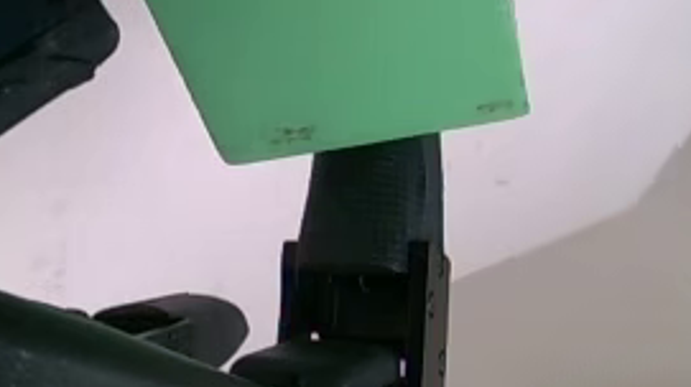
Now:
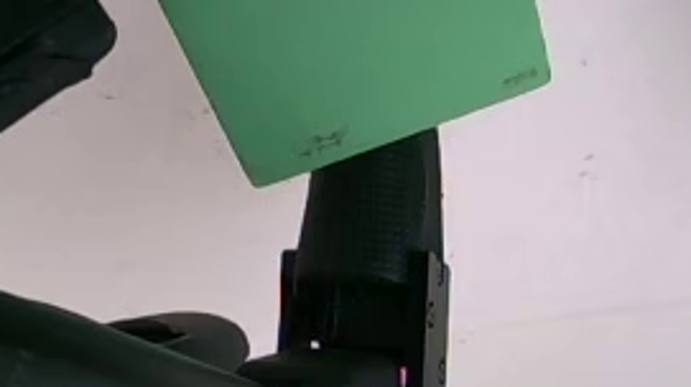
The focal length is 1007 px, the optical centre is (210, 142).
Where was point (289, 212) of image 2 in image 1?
hidden
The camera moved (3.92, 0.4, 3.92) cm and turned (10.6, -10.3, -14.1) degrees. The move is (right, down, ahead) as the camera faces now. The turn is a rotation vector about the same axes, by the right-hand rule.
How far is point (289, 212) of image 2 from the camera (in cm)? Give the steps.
Match in image 1: hidden, so can't triangulate
Depth by eye ≈ 39.1 cm
